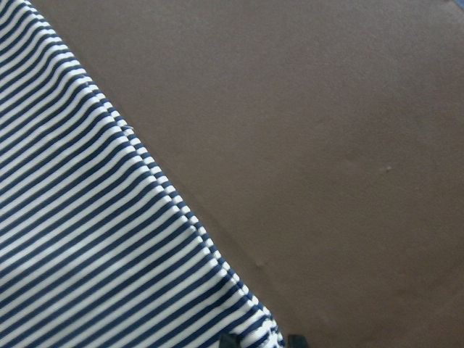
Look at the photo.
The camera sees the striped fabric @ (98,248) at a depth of 163 mm.
